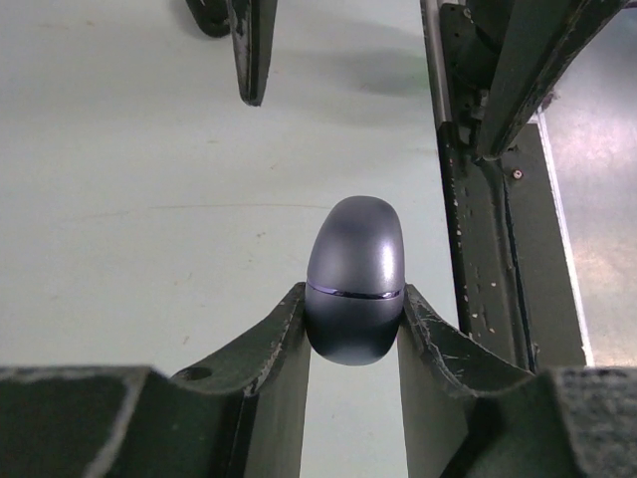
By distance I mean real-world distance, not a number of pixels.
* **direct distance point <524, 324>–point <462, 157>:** 184mm
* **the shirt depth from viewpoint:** no shirt in this image
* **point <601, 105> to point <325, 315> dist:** 558mm
